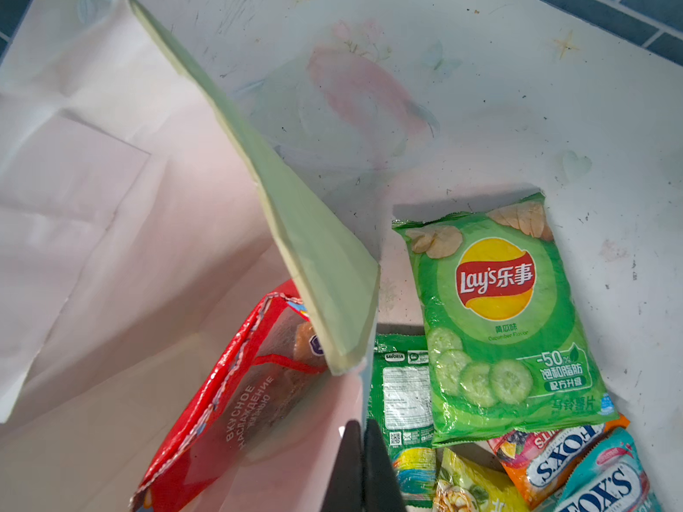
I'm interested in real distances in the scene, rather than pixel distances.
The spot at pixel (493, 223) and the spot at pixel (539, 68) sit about 213 mm from each other.
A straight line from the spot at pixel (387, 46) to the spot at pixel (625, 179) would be 327 mm long.
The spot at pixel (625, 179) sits 335 mm from the camera.
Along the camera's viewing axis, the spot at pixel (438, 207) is 355 mm out.
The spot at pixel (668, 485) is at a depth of 299 mm.
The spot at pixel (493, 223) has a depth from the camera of 301 mm.
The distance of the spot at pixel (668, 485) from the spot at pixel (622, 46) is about 484 mm.
